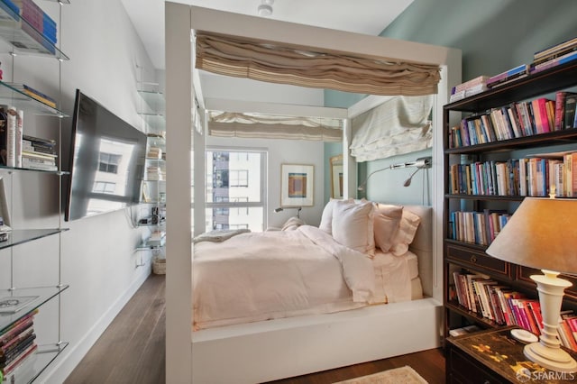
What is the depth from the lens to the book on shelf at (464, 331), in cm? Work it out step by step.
Edges: (449, 334), (479, 327)
Physical size across the line of sight ≈ 23.0 cm
Size in pixels = sqrt((479 - 449)^2 + (334 - 327)^2) = 31 px
Focal length ≈ 250 px
Depth = focal length * physical size / size in pixels = 250 * 23.0 / 31 = 185.5 cm
